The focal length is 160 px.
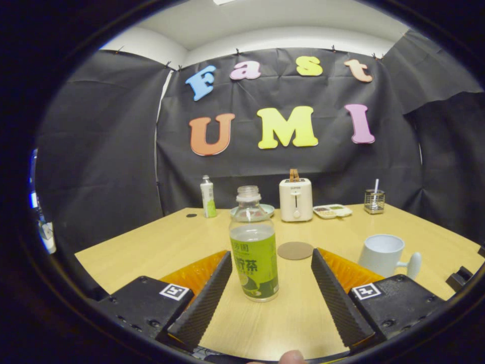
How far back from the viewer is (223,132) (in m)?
0.98

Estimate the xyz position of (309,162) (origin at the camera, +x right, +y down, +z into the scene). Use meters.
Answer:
(0.372, -0.127, 0.847)

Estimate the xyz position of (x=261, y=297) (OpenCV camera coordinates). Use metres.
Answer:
(0.016, 0.192, 0.178)

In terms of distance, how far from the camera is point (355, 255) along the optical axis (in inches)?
10.05

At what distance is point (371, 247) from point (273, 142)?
2.697ft

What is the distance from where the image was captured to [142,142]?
894mm

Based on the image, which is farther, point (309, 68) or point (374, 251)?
point (309, 68)

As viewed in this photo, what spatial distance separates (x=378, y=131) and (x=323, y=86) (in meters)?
0.50

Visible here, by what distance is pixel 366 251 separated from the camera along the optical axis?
17.4 cm

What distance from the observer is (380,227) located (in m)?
0.36

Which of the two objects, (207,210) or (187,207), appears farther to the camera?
(187,207)

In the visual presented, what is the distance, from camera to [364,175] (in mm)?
743

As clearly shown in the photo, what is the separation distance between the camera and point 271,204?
902 mm

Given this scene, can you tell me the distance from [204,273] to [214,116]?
1074 millimetres

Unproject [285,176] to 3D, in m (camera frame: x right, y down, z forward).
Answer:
(0.236, -0.041, 0.885)

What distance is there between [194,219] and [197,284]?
0.67 m

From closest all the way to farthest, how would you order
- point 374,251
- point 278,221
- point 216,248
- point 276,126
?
point 374,251, point 216,248, point 278,221, point 276,126

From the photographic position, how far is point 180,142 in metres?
1.01

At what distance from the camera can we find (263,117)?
3.044 ft

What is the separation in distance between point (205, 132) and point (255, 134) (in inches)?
13.26

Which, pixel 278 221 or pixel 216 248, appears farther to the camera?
pixel 278 221

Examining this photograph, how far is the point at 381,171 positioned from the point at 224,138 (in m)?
1.00

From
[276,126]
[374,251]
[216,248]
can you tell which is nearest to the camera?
[374,251]
